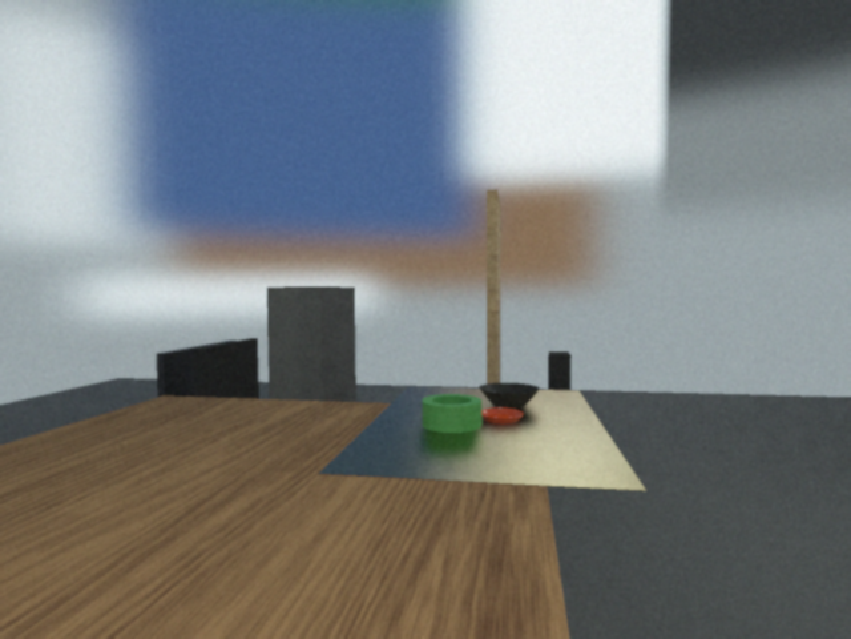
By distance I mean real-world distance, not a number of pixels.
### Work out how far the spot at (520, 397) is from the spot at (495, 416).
About 3.5 inches

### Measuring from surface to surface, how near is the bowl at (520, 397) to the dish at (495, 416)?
About 1.5 inches

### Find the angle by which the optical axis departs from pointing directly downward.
About 87°

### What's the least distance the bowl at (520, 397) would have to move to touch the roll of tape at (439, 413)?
About 3.8 inches

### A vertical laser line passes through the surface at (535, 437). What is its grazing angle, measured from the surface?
About 90°

